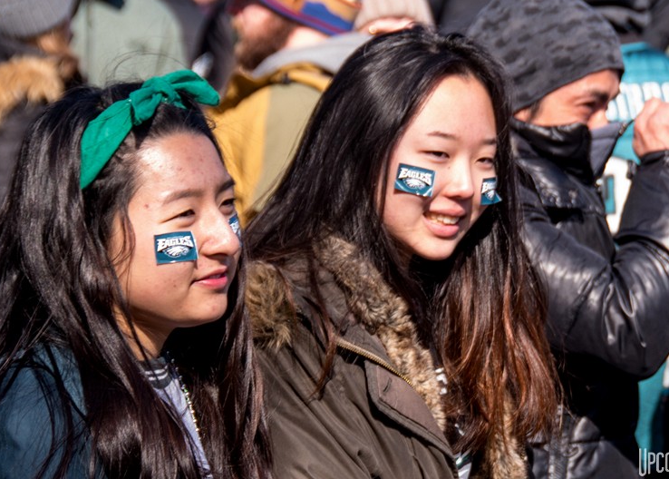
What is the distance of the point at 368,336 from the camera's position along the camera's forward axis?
2.55m

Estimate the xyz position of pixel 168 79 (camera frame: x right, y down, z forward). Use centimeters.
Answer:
(-35, -34, 234)

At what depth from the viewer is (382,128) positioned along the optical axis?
8.76 ft

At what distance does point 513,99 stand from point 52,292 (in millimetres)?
1625

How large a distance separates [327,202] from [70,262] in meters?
0.77

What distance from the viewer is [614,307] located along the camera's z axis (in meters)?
2.95

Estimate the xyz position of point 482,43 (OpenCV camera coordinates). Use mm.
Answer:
(452, -598, 3372)

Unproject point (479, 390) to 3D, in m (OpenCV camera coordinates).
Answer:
(0.36, 0.37, 2.76)

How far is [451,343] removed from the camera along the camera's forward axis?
9.38 ft

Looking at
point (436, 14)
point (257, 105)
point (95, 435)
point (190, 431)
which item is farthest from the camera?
point (436, 14)

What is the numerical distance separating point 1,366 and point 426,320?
115 centimetres

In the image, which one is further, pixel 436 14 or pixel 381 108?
pixel 436 14

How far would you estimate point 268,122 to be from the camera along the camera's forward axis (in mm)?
3859

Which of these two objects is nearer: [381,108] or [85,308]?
[85,308]

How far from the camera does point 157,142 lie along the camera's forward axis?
2211mm

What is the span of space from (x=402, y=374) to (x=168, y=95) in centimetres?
83

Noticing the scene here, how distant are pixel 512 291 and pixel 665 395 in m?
1.52

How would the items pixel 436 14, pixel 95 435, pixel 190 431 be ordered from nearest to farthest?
pixel 95 435, pixel 190 431, pixel 436 14

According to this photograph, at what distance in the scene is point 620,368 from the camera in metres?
3.00

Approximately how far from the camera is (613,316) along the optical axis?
9.67ft

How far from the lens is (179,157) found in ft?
7.26

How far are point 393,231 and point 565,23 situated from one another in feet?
3.72
